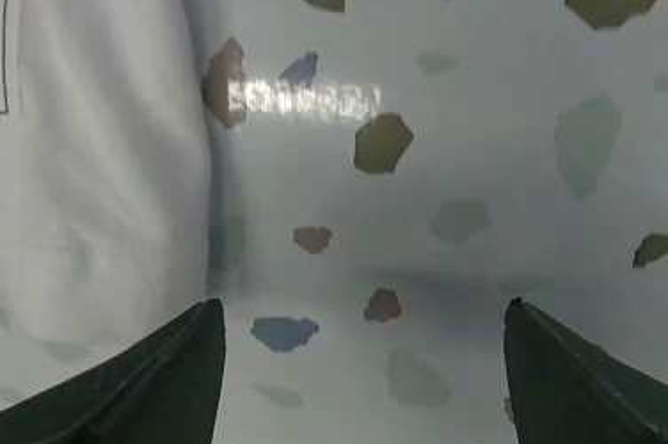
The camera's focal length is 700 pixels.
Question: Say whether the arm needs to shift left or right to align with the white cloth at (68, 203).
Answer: I'd say left.

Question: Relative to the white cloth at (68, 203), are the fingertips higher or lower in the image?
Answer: The fingertips are lower in the image.

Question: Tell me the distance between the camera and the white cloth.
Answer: Depth: 16.1 centimetres.

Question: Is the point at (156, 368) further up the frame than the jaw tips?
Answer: No.

